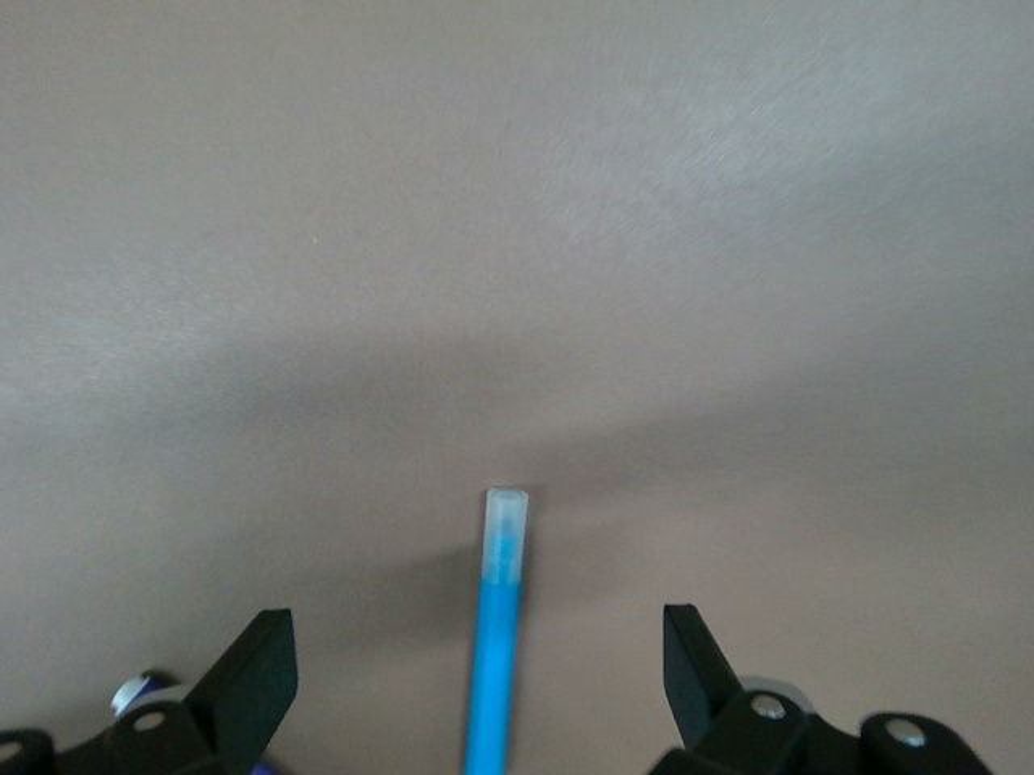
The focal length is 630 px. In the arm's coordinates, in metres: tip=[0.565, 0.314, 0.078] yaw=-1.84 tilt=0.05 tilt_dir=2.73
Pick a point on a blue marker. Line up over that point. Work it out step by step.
Blue marker: at (508, 504)
Where the gripper would land: (492, 511)
Offset right in the picture: about 0.006 m
Offset up in the picture: about 0.003 m
Picture right, in the arm's axes = (cos(yaw), sin(yaw)) = (cos(-1.84), sin(-1.84)) = (-0.266, -0.964)
Picture up, in the arm's axes = (-sin(yaw), cos(yaw)) = (0.964, -0.266)
Move = offset right * picture right + offset up * picture up = 0.006 * (-0.266, -0.964) + 0.003 * (0.964, -0.266) = (0.001, -0.007) m
New position = tip + move = (0.565, 0.314) + (0.001, -0.007) = (0.566, 0.307) m
Distance to move = sqrt(0.001^2 + (-0.007)^2) = 0.007 m
Lined up before moving (within 0.02 m)? 0.007 < 0.02, so yes
